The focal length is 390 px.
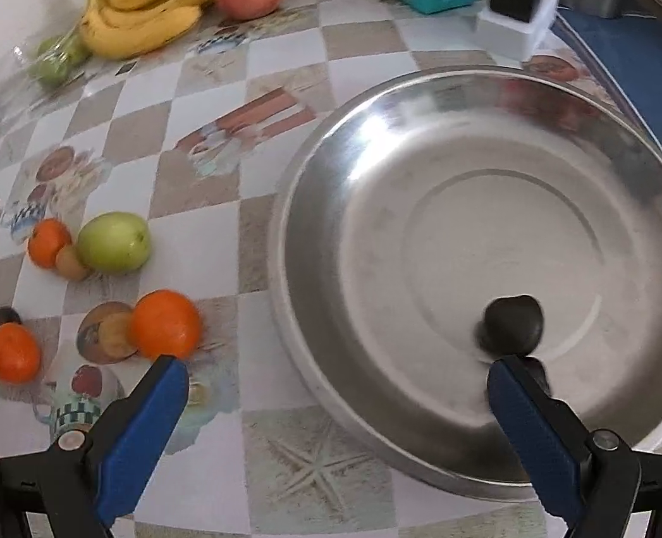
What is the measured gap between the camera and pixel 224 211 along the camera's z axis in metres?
0.227

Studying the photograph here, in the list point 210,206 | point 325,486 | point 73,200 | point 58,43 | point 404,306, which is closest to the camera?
point 325,486

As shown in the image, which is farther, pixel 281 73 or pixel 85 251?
pixel 281 73

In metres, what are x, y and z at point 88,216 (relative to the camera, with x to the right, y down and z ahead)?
(-0.183, -0.038, 0.249)

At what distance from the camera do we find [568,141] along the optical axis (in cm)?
20.2

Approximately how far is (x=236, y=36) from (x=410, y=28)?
0.165 m

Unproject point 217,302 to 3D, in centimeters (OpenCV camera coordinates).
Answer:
(-6.1, 1.8, 20.2)

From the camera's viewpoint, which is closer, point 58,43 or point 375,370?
point 375,370

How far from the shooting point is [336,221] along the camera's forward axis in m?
0.204

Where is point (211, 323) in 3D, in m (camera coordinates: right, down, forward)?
(-0.063, 0.029, 0.197)

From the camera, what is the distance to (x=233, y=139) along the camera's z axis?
253mm

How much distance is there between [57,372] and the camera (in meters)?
0.196

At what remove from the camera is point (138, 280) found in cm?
21.7

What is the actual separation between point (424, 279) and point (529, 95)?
0.138 meters

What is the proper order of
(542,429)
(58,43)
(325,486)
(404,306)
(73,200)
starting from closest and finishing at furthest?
(542,429), (325,486), (404,306), (73,200), (58,43)

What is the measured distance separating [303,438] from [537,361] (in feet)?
0.358

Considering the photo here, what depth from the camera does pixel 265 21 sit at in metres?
0.326

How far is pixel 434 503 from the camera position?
5.63 inches

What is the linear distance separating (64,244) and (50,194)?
92 millimetres

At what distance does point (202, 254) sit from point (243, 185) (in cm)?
5.1

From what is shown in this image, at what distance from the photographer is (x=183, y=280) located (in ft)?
0.693

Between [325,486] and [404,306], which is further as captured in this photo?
[404,306]

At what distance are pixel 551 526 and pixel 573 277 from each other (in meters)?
0.127
